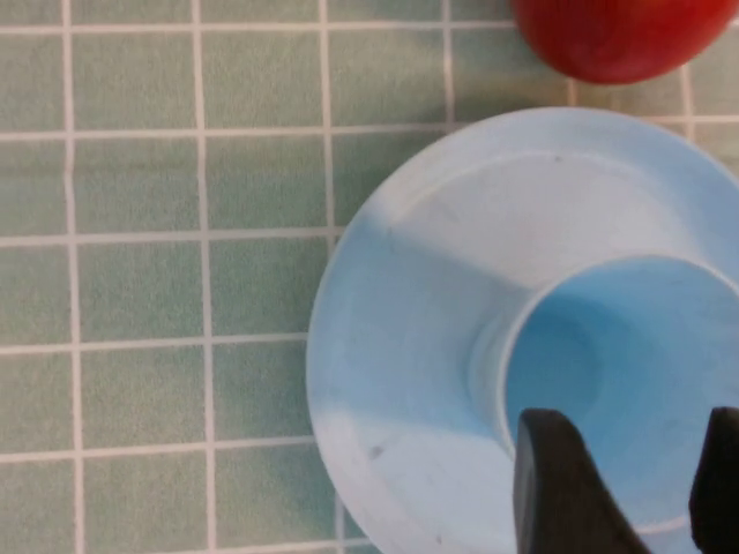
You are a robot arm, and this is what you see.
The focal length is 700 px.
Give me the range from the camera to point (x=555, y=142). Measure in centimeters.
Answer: 28.6 centimeters.
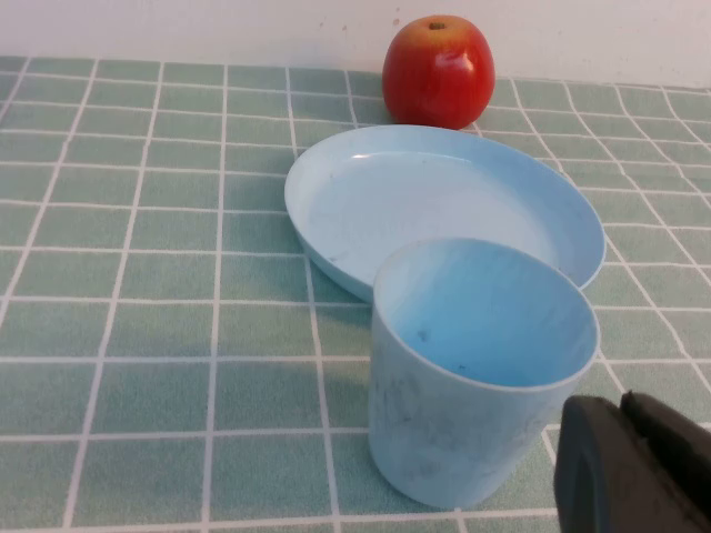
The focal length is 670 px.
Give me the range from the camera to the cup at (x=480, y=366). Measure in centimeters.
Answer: 29.4 centimeters.
